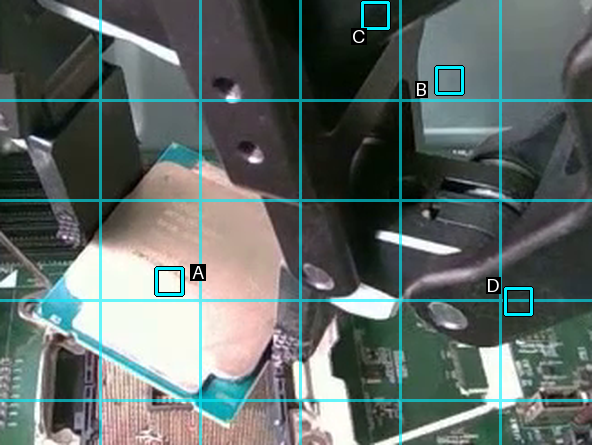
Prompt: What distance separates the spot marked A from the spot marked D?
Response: Approx. 2.9 in

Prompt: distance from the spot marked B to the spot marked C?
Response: Approx. 7.5 in

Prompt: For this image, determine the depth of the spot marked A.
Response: Approx. 5.7 in

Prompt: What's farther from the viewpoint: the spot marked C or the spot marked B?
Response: The spot marked B

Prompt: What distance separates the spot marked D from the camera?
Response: Approx. 3.8 in

